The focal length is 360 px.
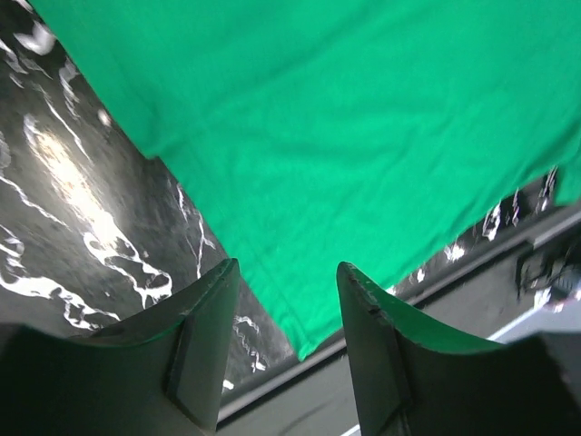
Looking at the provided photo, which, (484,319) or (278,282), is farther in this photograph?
(484,319)

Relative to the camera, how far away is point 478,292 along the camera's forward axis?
436 mm

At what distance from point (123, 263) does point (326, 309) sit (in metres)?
0.19

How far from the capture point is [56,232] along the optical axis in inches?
8.89

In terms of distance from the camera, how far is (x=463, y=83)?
0.31 metres

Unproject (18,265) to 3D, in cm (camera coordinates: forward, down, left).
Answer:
(22.4, 2.8, 17.5)

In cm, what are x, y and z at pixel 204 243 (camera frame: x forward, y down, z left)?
(27.0, 1.7, 6.6)

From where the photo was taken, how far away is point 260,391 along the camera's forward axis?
35.5cm

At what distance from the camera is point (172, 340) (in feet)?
0.23

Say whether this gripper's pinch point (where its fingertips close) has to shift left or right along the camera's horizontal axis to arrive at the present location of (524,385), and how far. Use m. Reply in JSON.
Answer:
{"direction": "right", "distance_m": 0.026}

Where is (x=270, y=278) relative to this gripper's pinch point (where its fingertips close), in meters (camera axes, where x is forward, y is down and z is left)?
(0.155, 0.030, 0.017)

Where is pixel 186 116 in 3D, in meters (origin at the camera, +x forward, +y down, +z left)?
(0.228, -0.068, 0.068)

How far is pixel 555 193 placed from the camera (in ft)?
1.40

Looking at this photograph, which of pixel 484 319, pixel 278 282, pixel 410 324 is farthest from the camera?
pixel 484 319

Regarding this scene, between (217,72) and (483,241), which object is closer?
(217,72)

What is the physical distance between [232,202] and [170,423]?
0.20 m

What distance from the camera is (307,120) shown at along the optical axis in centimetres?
26.2

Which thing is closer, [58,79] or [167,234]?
[58,79]

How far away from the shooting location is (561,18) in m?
0.32

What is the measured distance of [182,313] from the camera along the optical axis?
0.09 meters

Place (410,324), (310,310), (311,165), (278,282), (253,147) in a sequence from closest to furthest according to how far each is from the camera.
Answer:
1. (410,324)
2. (253,147)
3. (311,165)
4. (278,282)
5. (310,310)

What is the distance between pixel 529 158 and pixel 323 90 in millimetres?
265

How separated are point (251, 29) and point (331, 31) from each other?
0.188 ft

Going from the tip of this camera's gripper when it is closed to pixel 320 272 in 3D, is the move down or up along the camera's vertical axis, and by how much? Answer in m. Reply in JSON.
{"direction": "down", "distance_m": 0.027}

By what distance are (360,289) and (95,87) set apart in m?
0.19

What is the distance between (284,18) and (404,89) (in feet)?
0.38

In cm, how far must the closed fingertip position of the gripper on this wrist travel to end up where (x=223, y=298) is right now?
3.7
